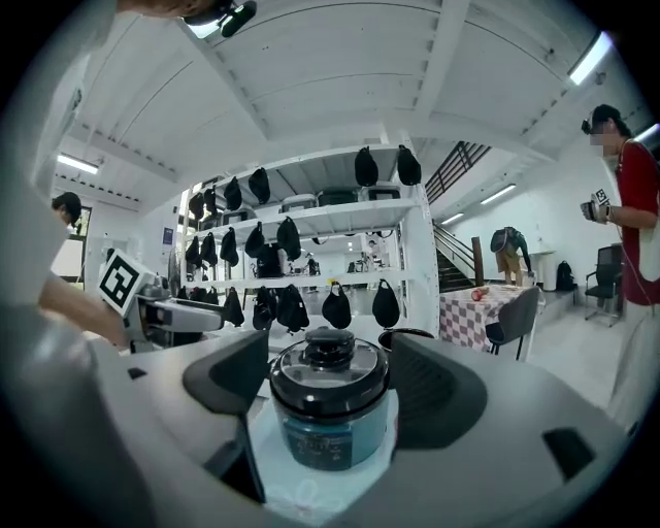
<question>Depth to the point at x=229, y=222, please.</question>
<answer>The depth is 1.22 metres.</answer>
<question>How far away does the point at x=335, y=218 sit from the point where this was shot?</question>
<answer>Approximately 1.03 metres.</answer>
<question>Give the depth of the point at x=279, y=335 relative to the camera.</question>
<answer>0.96 metres.</answer>
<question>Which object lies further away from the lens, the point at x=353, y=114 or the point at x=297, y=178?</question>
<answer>The point at x=353, y=114.</answer>
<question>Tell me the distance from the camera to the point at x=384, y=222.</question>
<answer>That's 1.26 metres.</answer>
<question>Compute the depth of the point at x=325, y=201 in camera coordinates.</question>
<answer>Depth: 1.09 metres.</answer>
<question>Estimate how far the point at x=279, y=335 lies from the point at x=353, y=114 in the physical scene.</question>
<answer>I'd say 2.41 metres.</answer>
